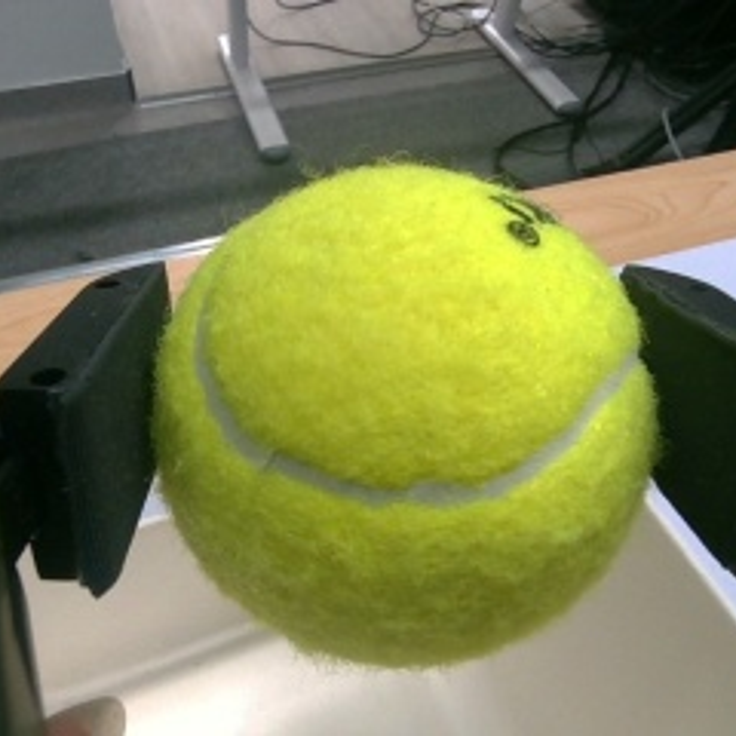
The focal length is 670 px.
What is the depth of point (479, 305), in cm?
6.1
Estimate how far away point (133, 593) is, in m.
0.229
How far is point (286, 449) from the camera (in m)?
0.062
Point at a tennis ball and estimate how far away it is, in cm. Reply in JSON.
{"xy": [406, 415], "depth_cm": 5.9}
